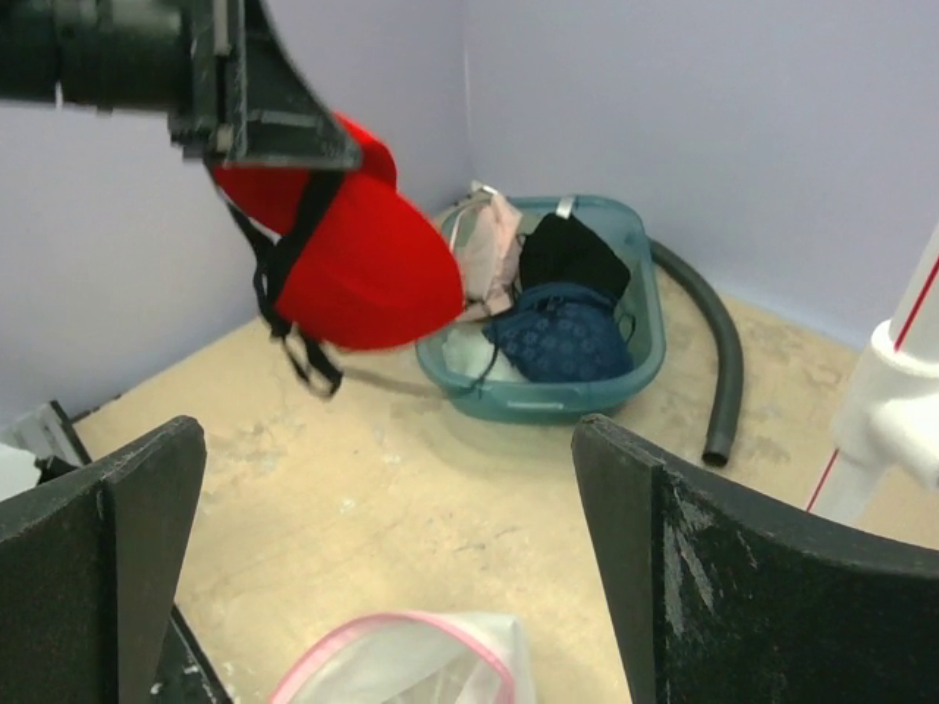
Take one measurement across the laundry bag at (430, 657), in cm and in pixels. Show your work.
True span ≈ 15.8 cm
Endpoints: (301, 657), (528, 657)
Span in pixels = 528 − 301 = 227 px
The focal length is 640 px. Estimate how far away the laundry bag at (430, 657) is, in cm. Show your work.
Distance from the camera = focal length × true span ÷ span in pixels = 640 × 15.8 ÷ 227 = 44.5 cm
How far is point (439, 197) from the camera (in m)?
1.065
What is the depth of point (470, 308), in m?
0.758
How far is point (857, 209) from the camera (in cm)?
64.8
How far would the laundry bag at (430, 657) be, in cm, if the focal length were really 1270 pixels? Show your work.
Distance from the camera = focal length × true span ÷ span in pixels = 1270 × 15.8 ÷ 227 = 88.4 cm
